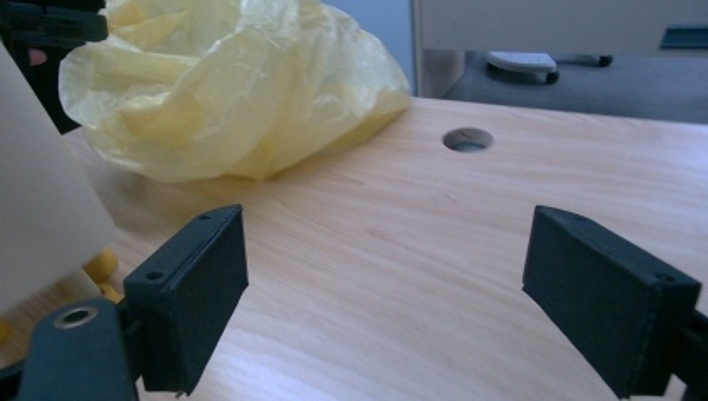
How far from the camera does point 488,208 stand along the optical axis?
28.1 centimetres

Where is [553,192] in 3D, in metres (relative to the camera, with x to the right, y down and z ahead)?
(0.158, -0.006, 0.284)

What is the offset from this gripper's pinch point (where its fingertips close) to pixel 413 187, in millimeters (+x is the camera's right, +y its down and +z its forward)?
(43, -17, 202)

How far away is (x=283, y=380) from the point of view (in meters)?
0.198

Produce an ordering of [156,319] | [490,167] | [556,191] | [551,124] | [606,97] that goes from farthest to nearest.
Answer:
[606,97]
[551,124]
[490,167]
[556,191]
[156,319]

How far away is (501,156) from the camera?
333 millimetres

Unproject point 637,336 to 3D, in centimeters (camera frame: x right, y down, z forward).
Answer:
(5.2, 2.5, 6.6)

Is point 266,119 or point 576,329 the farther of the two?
point 266,119

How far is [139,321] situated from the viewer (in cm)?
6.4

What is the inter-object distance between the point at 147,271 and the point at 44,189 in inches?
5.59

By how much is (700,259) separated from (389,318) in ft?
0.629

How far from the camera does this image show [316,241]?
0.280 meters

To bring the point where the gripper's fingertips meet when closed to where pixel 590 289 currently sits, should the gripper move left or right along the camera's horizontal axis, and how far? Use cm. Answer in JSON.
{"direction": "right", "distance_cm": 4.1}

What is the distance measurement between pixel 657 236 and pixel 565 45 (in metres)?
1.229

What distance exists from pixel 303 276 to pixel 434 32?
55.68 inches

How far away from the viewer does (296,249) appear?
0.906 ft

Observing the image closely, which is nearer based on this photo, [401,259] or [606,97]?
[401,259]

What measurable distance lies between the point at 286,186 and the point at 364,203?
8.3 cm

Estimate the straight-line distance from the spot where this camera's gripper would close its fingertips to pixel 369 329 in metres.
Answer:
0.123

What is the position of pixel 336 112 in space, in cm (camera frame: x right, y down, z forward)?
(-1.6, -8.6, 35.9)

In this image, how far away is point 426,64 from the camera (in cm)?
156.4

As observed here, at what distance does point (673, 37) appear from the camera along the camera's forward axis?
3.480 feet

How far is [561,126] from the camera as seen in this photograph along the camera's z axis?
0.358 metres

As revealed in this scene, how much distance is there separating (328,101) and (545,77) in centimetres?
183.1

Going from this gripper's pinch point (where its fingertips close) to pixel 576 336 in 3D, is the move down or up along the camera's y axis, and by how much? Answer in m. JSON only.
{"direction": "down", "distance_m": 0.024}

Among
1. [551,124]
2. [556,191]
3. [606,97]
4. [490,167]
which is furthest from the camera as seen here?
[606,97]

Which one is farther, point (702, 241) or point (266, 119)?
point (266, 119)
